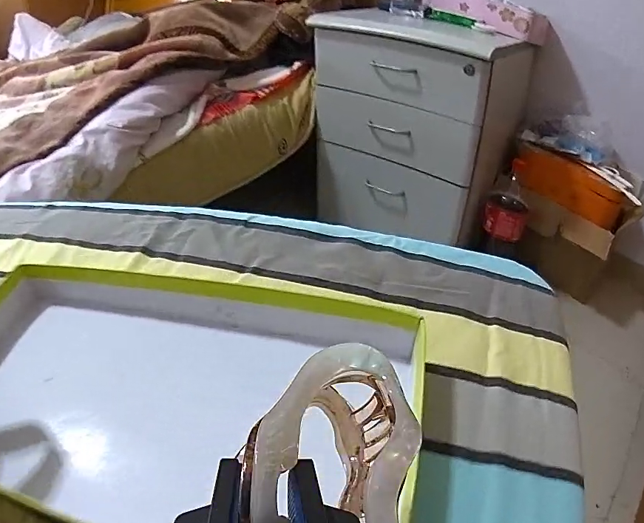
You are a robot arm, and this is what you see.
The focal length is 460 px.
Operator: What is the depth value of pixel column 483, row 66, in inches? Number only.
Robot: 30.0
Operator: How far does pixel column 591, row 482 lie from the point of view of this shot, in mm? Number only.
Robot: 685
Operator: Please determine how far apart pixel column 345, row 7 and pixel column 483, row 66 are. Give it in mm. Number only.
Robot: 502
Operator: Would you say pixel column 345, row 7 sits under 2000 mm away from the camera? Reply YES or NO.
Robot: YES
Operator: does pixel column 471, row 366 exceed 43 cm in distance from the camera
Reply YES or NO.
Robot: NO
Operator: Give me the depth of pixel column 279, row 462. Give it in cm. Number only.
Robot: 10.3
